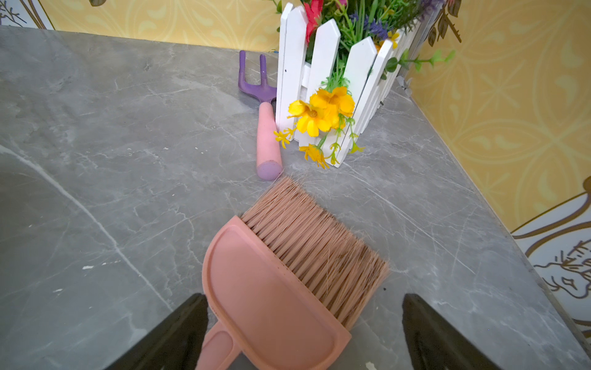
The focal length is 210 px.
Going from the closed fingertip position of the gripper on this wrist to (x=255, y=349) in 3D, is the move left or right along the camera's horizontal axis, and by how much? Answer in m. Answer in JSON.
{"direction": "left", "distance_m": 0.028}

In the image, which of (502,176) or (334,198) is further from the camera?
(502,176)

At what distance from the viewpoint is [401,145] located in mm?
293

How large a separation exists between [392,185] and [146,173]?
0.856 feet

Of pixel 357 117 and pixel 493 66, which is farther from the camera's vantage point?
pixel 493 66

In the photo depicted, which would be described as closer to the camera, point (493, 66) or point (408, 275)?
point (408, 275)

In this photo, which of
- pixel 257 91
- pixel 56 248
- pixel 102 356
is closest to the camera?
pixel 102 356

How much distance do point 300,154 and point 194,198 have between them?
12.3 centimetres

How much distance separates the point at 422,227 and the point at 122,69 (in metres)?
0.424

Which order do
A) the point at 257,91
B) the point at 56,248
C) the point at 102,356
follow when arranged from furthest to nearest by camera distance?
the point at 257,91, the point at 56,248, the point at 102,356

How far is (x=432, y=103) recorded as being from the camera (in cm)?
40.3

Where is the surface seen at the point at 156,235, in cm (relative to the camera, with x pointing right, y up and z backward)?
(-11.4, -3.7, -16.8)

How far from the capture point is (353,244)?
0.616 ft

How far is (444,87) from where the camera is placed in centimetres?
37.8

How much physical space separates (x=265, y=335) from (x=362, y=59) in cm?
19.8

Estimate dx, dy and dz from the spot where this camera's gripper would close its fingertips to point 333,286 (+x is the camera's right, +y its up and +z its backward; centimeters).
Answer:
(2.8, -2.3, -6.8)

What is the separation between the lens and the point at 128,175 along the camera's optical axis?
19.4cm

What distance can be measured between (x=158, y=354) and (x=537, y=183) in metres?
0.405

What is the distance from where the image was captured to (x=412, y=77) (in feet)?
1.459

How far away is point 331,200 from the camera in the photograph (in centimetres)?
21.7

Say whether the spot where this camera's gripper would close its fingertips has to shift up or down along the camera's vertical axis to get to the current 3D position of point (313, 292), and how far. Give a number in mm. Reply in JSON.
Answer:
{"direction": "down", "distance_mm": 25}

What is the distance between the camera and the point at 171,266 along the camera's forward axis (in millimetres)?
157

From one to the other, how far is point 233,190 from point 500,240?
0.290 meters

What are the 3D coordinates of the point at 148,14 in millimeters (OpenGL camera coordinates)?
(-247, 265, -343)

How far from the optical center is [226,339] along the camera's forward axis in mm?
133

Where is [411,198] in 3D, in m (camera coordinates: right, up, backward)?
(0.131, -0.013, -0.239)

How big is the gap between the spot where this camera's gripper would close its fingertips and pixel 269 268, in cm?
7.1
